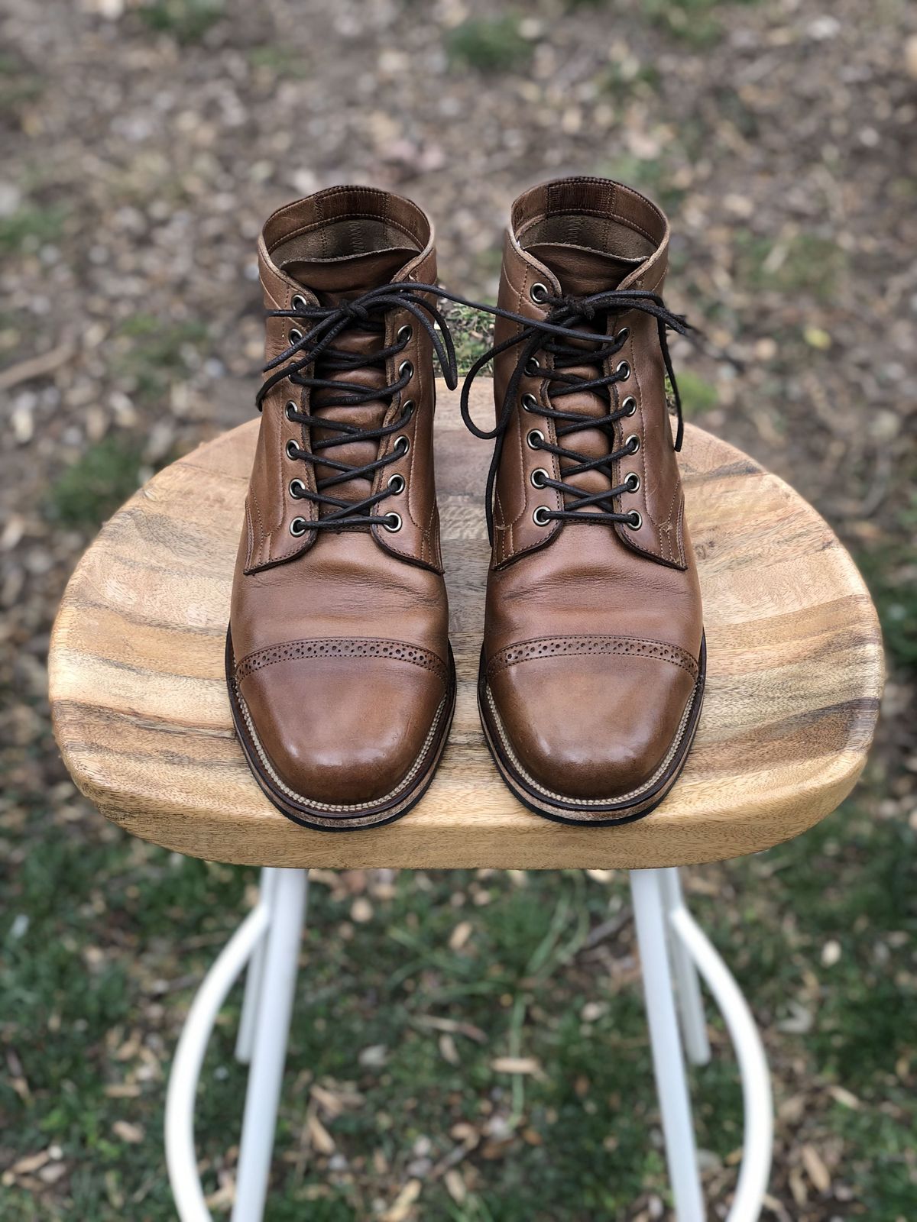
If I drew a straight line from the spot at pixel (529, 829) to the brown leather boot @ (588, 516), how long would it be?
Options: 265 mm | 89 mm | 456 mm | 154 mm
154 mm
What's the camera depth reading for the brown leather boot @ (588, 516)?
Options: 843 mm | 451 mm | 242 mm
843 mm
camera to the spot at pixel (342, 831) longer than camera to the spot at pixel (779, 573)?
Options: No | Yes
No
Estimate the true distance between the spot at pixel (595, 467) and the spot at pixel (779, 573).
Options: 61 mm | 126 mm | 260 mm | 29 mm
126 mm
